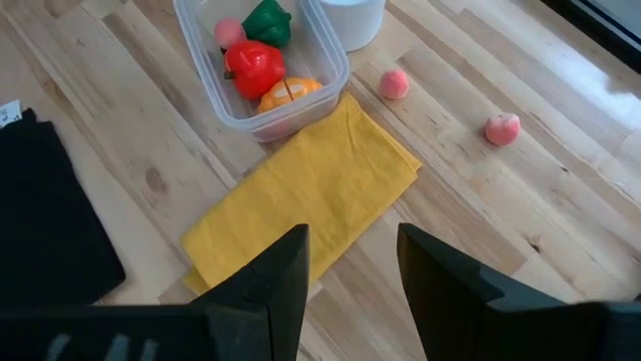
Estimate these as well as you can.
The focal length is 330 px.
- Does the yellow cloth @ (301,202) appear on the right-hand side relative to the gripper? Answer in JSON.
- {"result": false}
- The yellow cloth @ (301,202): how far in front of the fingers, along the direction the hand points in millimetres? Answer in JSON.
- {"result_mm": 204}
